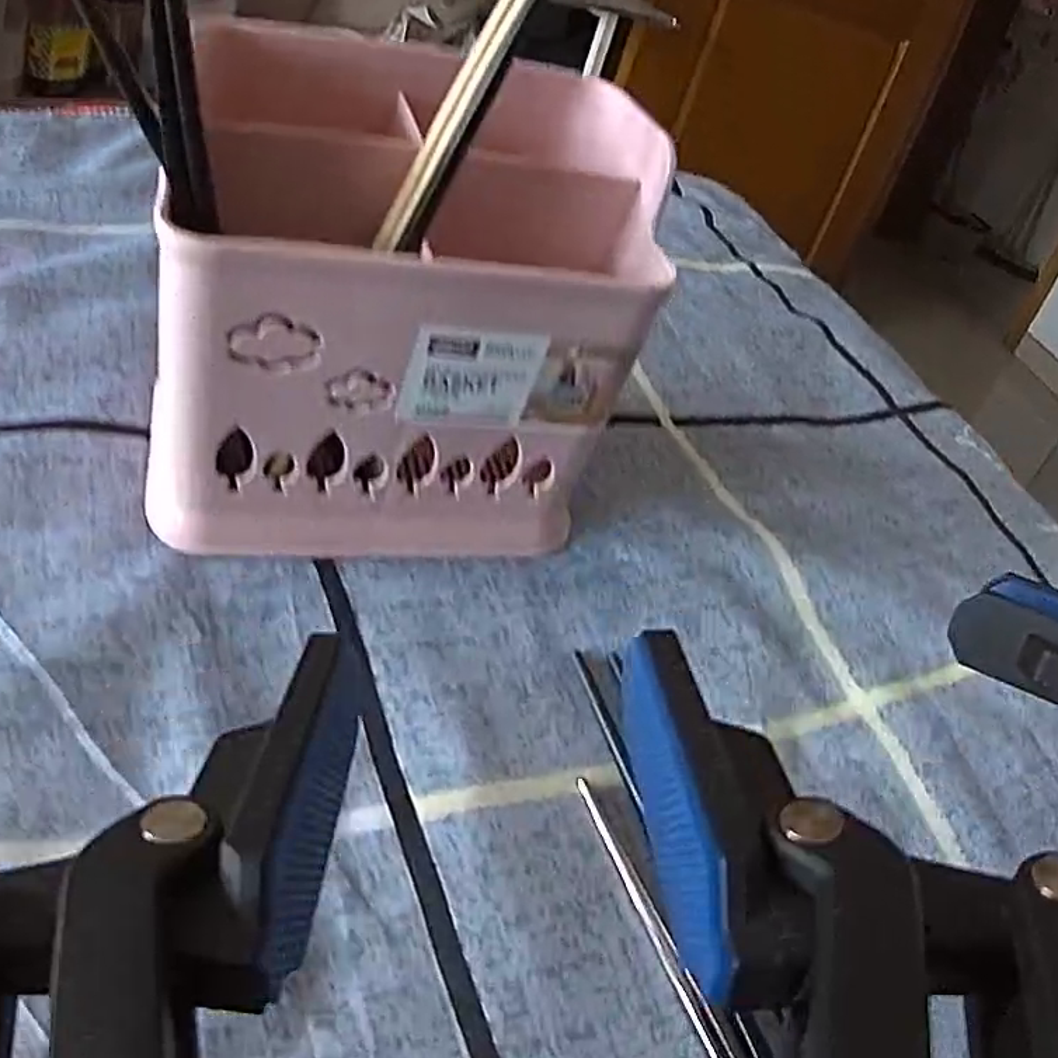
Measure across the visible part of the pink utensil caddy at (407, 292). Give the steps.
True size: about 13.8 cm
Edge pixels: (161, 285), (663, 301)
Size in the image = sqrt((663 - 161)^2 + (301 - 285)^2) = 502 px
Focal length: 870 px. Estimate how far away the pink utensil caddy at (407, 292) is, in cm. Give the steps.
Distance from the camera = focal length * true size / size in the image = 870 * 13.8 / 502 = 23.9 cm
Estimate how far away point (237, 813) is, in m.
0.080
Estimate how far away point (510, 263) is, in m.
0.271
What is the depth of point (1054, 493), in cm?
95.7
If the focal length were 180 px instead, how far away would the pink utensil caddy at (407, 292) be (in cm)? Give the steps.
Distance from the camera = focal length * true size / size in the image = 180 * 13.8 / 502 = 4.9 cm
